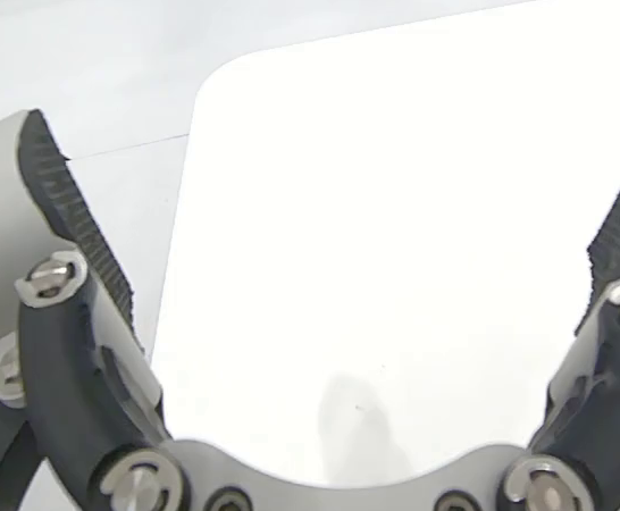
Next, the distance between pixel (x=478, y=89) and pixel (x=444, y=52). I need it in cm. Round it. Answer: Approx. 5 centimetres.
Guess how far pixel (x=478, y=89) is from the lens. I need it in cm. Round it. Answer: Approx. 36 centimetres.
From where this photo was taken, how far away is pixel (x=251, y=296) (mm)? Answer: Approx. 320 millimetres.
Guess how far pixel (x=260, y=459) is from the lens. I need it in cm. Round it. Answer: Approx. 28 centimetres.
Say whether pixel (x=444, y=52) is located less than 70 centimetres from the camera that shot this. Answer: Yes.
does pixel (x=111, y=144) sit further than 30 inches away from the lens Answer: Yes.
